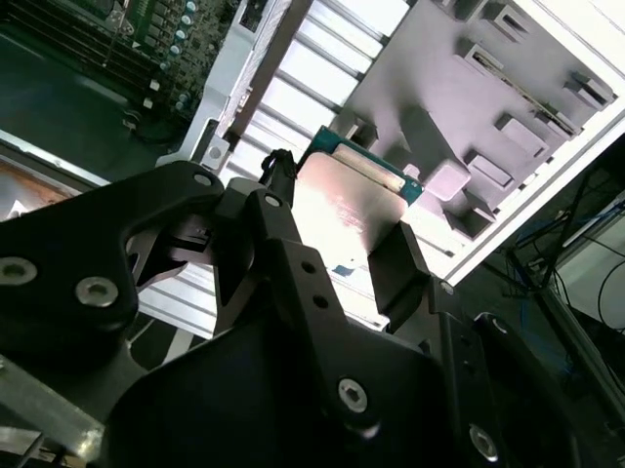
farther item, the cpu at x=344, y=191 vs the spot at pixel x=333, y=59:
spot at pixel x=333, y=59
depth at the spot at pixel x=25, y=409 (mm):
59
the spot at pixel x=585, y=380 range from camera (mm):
1047
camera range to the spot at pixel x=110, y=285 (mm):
67
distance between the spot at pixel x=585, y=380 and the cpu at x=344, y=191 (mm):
1243
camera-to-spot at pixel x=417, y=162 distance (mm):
327
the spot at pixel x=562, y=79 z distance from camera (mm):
373
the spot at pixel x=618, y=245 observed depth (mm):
1322
